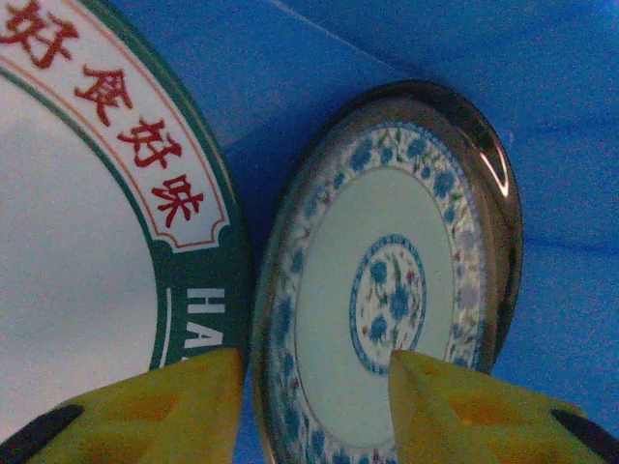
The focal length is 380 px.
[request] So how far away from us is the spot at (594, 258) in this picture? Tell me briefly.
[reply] Its depth is about 6.8 inches.
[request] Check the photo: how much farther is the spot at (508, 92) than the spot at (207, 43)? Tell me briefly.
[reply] 1.8 inches more distance.
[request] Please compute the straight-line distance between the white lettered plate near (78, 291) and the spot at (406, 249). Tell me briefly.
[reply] Just about 4.7 inches.
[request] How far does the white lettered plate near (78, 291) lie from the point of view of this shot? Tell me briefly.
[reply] Close to 3.8 inches.
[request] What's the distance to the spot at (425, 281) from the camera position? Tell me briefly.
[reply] Roughly 6.6 inches.
